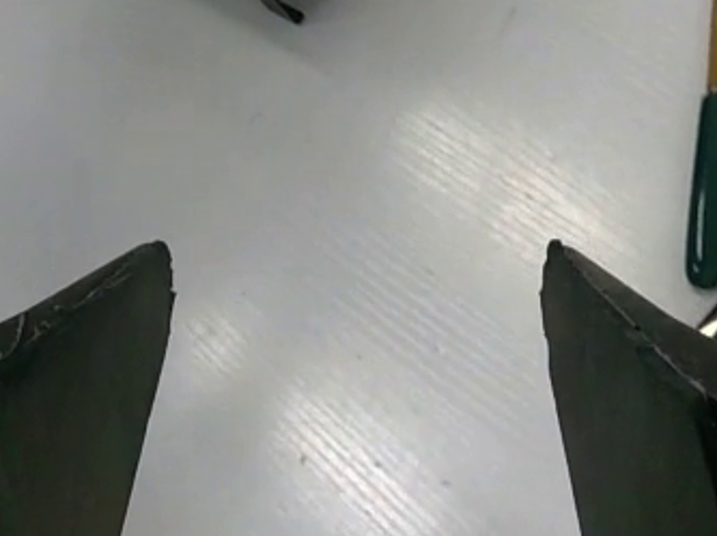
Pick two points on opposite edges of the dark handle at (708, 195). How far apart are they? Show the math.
Physical size ≈ 8.2 cm
Endpoints: (702, 287), (716, 91)
Size in the image = √((716 − 702)² + (287 − 91)²) = 196 px
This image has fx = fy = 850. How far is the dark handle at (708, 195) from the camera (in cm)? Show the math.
Depth = focal length × physical size ÷ size in the image = 850 × 8.2 ÷ 196 = 35.6 cm
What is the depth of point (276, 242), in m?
0.40
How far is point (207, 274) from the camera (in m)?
0.41
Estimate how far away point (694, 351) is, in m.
0.09
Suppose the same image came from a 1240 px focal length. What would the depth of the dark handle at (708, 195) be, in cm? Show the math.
Depth = focal length × physical size ÷ size in the image = 1240 × 8.2 ÷ 196 = 51.9 cm
